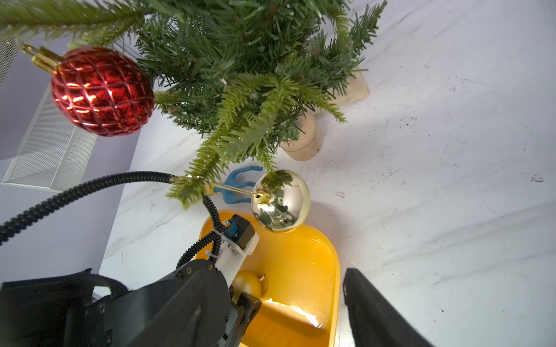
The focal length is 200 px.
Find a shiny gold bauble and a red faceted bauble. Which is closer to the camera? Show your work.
Shiny gold bauble: at (281, 201), depth: about 18.8 cm
Red faceted bauble: at (103, 95), depth: about 13.1 cm
Comparison: 13.1 < 18.8
Closer to the camera: red faceted bauble
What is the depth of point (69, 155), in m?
0.467
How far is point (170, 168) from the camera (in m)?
0.568
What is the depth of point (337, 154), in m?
0.353
